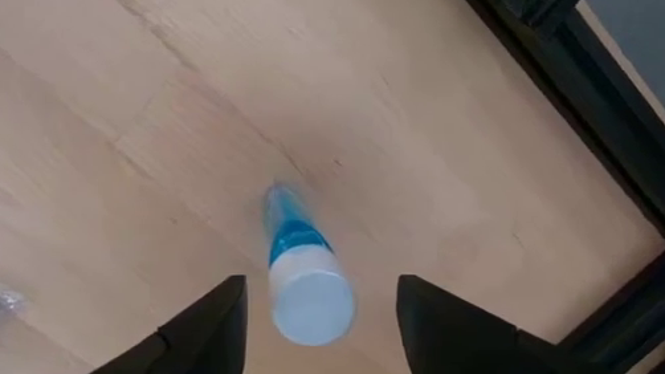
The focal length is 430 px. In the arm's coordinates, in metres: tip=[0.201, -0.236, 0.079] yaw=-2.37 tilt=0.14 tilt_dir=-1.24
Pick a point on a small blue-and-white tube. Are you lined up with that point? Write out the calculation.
Small blue-and-white tube: pixel (302, 277)
Going straight down, the gripper lands at: (326, 289)
Error right in the picture ≈ -0.006 m
Error up in the picture ≈ 0.003 m
Picture right, in the arm's axes = (cos(yaw), sin(yaw)) = (cos(-2.37), sin(-2.37)) = (-0.717, -0.697)
Picture up, in the arm's axes = (-sin(yaw), cos(yaw)) = (0.697, -0.717)
Move = error right × picture right + error up × picture up = -0.006 × (-0.717, -0.697) + 0.003 × (0.697, -0.717) = (0.006, 0.002) m
Target = tip + move = (0.201, -0.236) + (0.006, 0.002) = (0.207, -0.234) m
Distance to move = √(0.006² + 0.002²) = 0.006 m
Lined up (within 0.02 m)? 0.006 < 0.02, so yes
